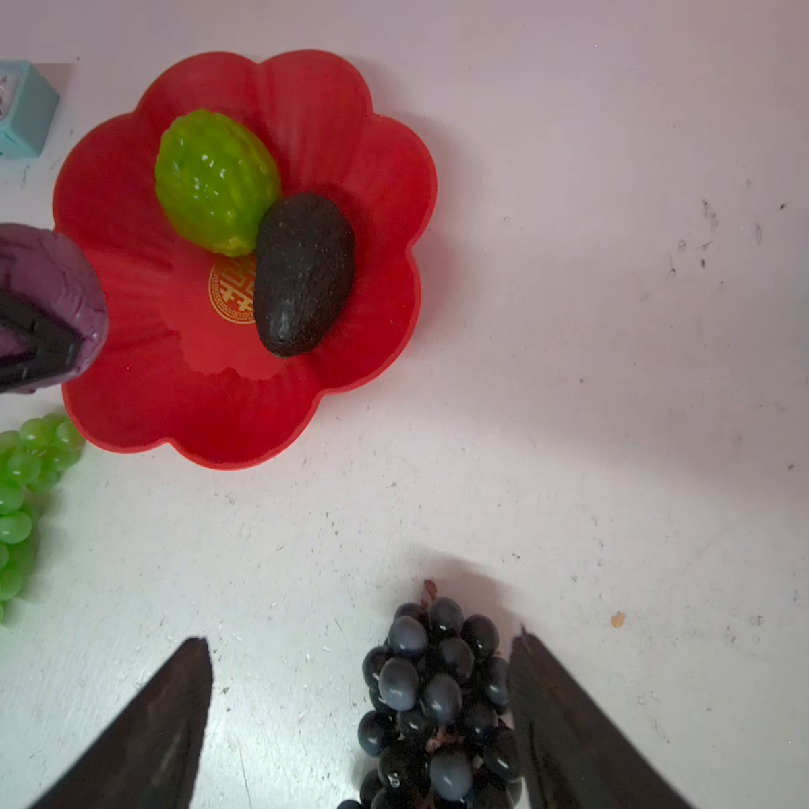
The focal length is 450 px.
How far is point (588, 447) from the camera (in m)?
0.260
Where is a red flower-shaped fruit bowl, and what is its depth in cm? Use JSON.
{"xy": [185, 383], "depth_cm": 29.6}
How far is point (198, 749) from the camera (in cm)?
8.7
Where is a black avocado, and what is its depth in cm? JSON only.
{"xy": [307, 234], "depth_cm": 25.1}
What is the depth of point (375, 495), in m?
0.273
